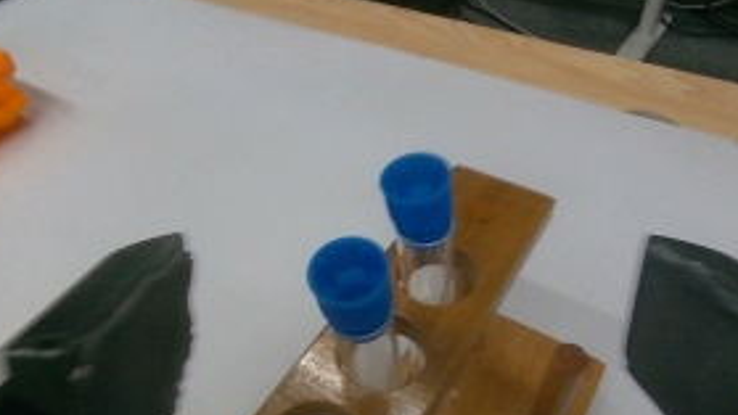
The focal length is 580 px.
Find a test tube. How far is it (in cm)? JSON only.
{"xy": [350, 265], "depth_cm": 11.4}
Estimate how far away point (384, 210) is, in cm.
30.3
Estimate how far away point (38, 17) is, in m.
0.503
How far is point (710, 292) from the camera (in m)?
0.075
